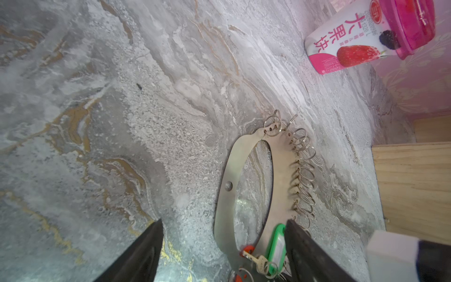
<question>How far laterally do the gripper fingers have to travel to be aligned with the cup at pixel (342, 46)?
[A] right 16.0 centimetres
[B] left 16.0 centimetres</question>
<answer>[A] right 16.0 centimetres</answer>
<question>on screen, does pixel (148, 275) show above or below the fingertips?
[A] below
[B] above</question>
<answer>[A] below</answer>
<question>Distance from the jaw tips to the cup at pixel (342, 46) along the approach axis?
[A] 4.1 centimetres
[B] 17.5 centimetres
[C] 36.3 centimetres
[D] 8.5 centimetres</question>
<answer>[B] 17.5 centimetres</answer>
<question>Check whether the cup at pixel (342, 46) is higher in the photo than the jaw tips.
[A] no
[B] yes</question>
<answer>[B] yes</answer>
